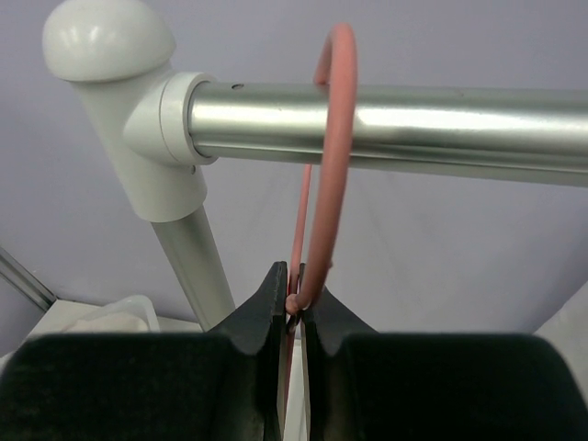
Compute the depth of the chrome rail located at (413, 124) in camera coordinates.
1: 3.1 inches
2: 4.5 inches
1

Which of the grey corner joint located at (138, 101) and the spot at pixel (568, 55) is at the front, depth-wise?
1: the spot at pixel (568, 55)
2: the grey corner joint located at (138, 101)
2

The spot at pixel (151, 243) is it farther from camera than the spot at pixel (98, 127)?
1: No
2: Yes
2

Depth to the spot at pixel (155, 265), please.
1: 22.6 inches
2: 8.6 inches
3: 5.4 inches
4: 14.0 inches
1

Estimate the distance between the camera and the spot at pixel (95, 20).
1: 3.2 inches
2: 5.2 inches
1

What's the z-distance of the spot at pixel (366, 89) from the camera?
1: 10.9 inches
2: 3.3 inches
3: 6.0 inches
2

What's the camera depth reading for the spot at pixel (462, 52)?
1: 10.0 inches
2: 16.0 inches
1

